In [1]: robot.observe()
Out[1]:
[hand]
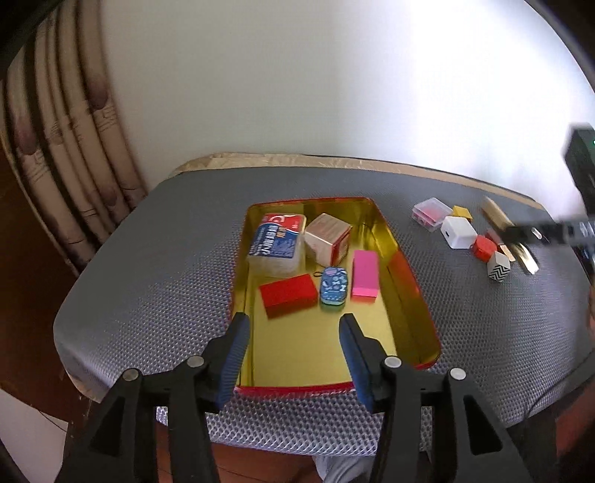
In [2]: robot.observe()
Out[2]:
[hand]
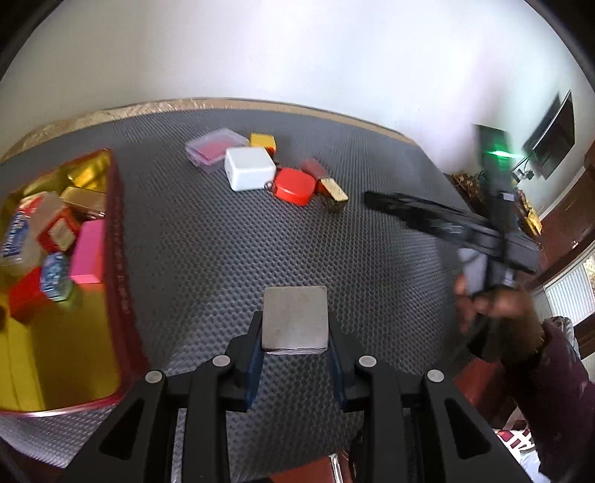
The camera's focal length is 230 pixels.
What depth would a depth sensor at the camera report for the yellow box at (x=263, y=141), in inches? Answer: 10.2 inches
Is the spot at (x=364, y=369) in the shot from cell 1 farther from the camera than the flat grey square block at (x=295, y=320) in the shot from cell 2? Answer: No
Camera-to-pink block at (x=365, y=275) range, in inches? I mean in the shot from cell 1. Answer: 9.7 inches
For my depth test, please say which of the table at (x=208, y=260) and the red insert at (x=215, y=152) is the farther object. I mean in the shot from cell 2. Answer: The red insert
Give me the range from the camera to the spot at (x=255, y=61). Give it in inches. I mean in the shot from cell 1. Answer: 14.8 inches
